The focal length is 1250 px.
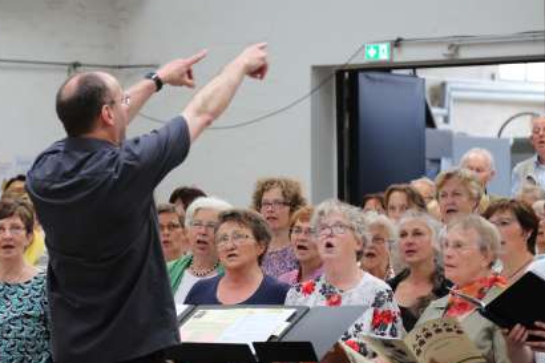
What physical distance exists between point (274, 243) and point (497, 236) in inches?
79.1

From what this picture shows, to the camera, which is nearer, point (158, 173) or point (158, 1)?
point (158, 173)

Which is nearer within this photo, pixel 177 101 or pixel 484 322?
pixel 484 322

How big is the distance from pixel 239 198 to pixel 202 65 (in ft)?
4.43

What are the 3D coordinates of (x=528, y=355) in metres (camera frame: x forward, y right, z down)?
(4.44, 0.91, 0.62)

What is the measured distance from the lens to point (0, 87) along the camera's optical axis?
1181cm

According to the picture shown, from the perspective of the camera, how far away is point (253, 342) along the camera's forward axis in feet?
15.1

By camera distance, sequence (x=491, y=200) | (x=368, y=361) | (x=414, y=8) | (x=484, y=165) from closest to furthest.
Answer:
1. (x=368, y=361)
2. (x=491, y=200)
3. (x=484, y=165)
4. (x=414, y=8)

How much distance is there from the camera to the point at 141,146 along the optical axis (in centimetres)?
350

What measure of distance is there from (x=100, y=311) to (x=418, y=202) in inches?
152

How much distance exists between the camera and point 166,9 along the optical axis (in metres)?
12.4

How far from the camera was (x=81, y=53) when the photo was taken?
40.9ft

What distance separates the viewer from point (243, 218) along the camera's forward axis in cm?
560

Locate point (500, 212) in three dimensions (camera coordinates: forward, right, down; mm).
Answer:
(5459, 994, 133)

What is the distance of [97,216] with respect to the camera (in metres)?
3.48

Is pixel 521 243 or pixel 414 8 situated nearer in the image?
pixel 521 243

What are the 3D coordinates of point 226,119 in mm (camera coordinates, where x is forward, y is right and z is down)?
(12105, -442, -603)

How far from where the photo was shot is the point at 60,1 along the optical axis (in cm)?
1226

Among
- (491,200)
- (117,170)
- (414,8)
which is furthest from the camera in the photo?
(414,8)

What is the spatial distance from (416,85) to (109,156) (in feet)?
30.8

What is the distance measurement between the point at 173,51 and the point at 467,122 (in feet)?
23.2

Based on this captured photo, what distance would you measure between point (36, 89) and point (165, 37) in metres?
1.37

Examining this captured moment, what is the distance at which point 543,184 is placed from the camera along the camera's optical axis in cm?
894
